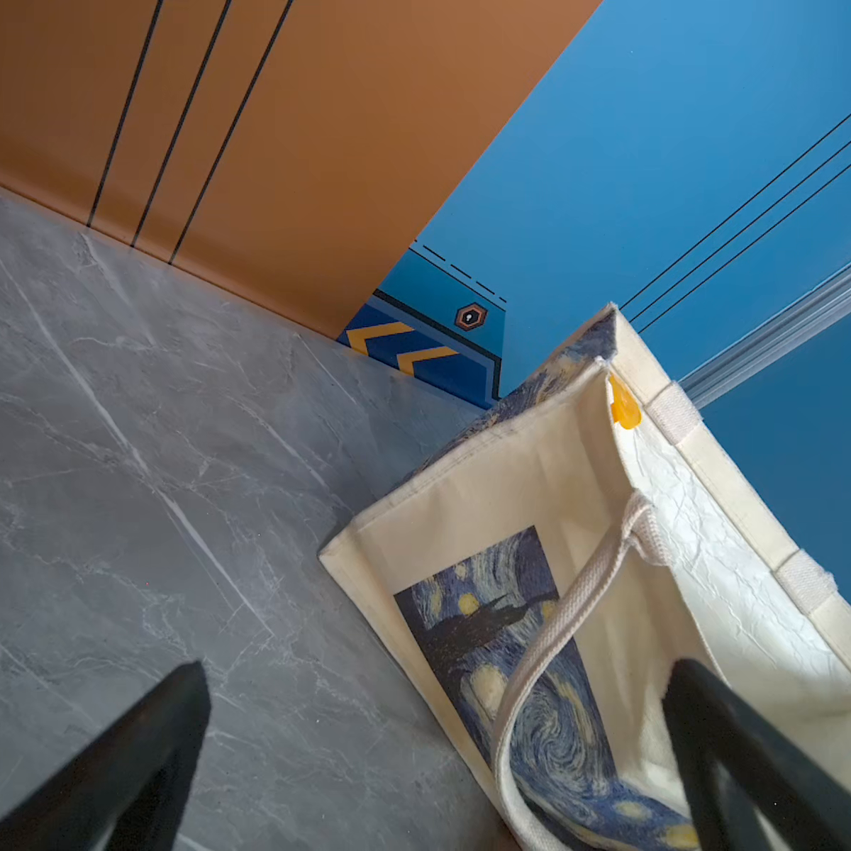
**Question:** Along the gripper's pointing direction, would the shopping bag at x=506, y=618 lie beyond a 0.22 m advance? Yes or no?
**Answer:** No

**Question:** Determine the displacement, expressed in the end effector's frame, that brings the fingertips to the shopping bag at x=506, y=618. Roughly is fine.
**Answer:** Right by 4 cm, then down by 16 cm, then forward by 16 cm

